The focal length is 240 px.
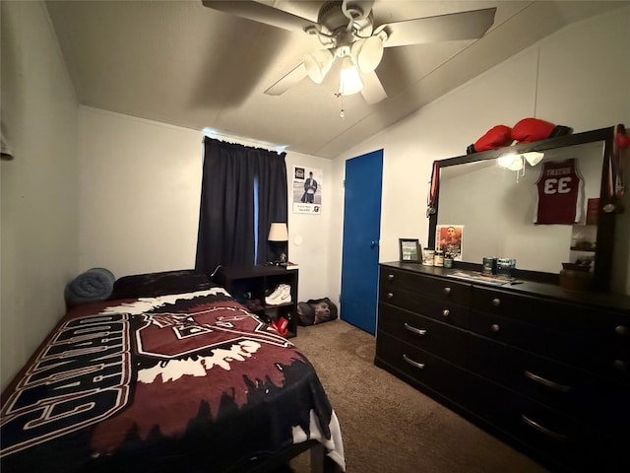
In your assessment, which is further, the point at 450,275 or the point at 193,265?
the point at 193,265

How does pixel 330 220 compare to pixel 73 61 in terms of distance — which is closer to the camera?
pixel 73 61

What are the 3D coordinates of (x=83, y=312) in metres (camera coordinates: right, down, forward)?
(-1.48, 0.49, 1.50)

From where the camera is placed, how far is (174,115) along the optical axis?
2221 mm

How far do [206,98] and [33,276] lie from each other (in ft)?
5.41

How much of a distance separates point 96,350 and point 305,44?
2034mm

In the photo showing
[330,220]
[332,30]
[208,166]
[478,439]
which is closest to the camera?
[332,30]

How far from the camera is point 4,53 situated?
0.92 metres

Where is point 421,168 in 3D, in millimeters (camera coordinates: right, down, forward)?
(1053, -665, 2328)

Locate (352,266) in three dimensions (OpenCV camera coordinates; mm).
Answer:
(495, 392, 3080)

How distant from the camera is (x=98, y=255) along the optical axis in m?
2.15

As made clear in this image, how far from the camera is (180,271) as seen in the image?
7.93 feet

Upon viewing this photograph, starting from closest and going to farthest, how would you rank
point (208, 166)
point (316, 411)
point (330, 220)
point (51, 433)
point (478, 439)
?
point (51, 433) < point (316, 411) < point (478, 439) < point (208, 166) < point (330, 220)

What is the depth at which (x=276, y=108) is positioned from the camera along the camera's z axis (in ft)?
7.16

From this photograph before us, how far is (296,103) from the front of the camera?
2131 millimetres

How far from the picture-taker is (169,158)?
2408mm

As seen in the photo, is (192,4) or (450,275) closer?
(192,4)

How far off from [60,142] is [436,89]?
2.87 m

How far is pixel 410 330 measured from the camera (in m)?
1.87

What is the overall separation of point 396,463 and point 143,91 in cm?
305

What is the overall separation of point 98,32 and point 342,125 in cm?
194

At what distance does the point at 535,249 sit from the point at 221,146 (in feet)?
9.62

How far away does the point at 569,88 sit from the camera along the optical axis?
1514 mm
